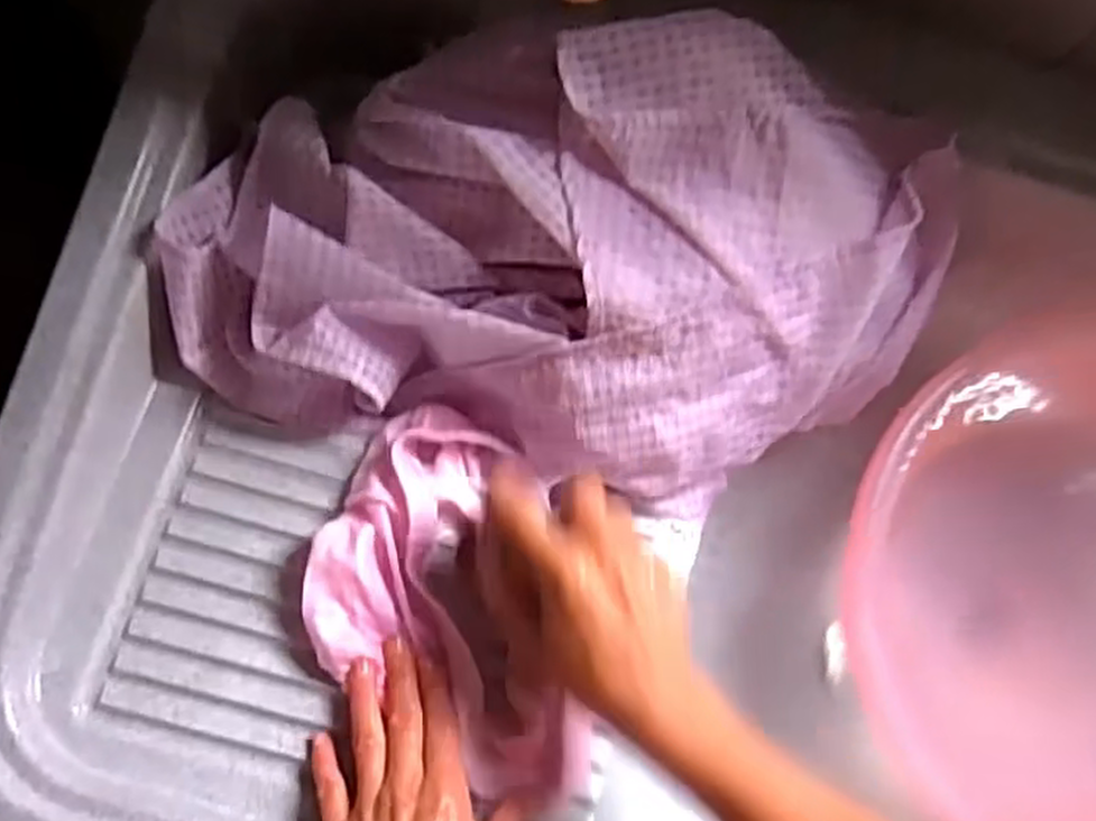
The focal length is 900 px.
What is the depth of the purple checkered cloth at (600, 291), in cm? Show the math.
Opposite edges: (176, 200), (898, 372)
True span: about 39.3 cm
Span in the image = sqrt((898 - 176)^2 + (372 - 200)^2) = 742 px
Depth = focal length * true span / span in the image = 900 * 39.3 / 742 = 47.7 cm
